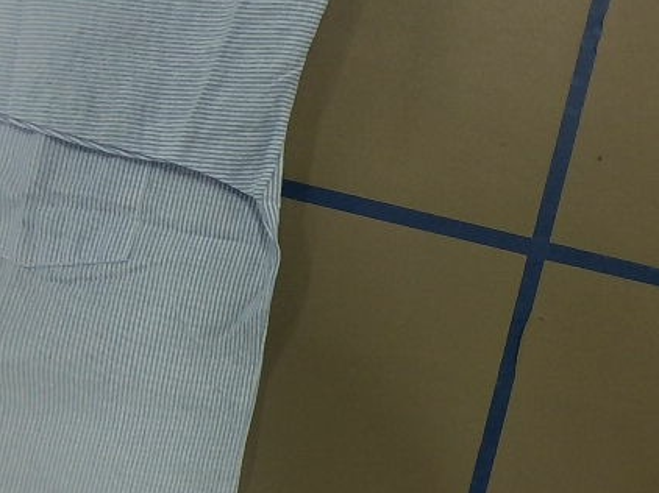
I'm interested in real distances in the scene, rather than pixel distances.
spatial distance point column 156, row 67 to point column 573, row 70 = 22.9 centimeters
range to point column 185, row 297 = 40.0 centimeters
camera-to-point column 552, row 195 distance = 39.9 centimeters
